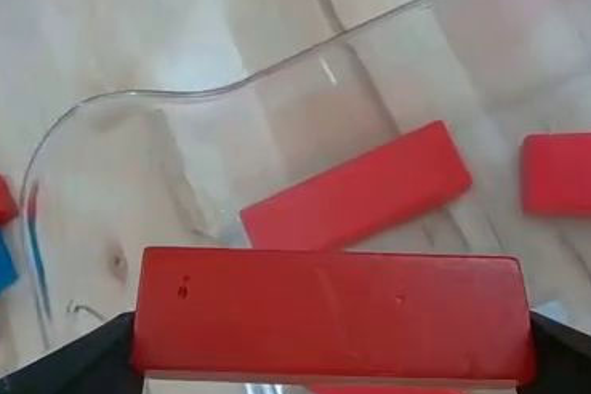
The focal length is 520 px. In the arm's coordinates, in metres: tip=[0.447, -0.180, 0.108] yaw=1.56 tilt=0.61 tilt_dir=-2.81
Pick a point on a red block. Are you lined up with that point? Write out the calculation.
Red block: pixel (330, 319)
Going straight down, the gripper lands at: (341, 338)
Error right in the image ≈ 0.001 m
Error up in the image ≈ 0.003 m
Image right, in the arm's axes = (cos(yaw), sin(yaw)) = (cos(1.56), sin(1.56)) = (0.011, 1.000)
Image up, in the arm's axes = (-sin(yaw), cos(yaw)) = (-1.000, 0.011)
Move = error right × image right + error up × image up = 0.001 × (0.011, 1.000) + 0.003 × (-1.000, 0.011) = (-0.003, 0.001) m
New position = tip + move = (0.447, -0.180) + (-0.003, 0.001) = (0.444, -0.179) m
Length of the move = √((-0.003)² + 0.001²) = 0.003 m
Lined up (within 0.02 m)? 0.003 < 0.02, so yes
